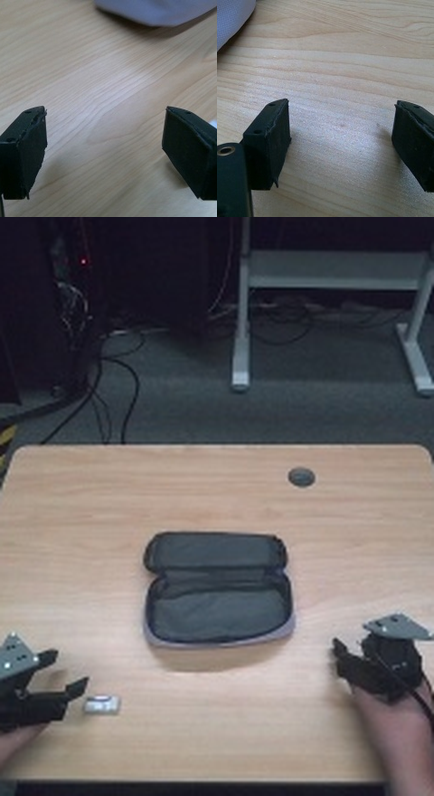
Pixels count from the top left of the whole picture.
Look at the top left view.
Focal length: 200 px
| the pouch located at [160, 9] depth estimate (centimeters) | 16.1 |
| point-to-point distance the spot at pixel [96, 179]–the pouch located at [160, 9] (centimeters) | 13.8 |
| the spot at pixel [119, 175] distance to camera (centimeters) | 11.7 |
